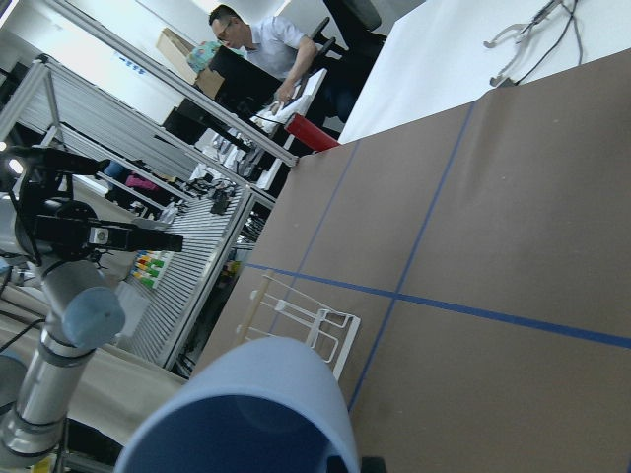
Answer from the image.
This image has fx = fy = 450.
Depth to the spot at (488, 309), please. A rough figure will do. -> ~59 centimetres
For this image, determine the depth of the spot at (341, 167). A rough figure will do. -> ~123 centimetres
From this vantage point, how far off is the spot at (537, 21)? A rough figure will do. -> ~97 centimetres
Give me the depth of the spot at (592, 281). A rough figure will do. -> ~49 centimetres
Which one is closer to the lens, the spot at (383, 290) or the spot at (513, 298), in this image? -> The spot at (513, 298)
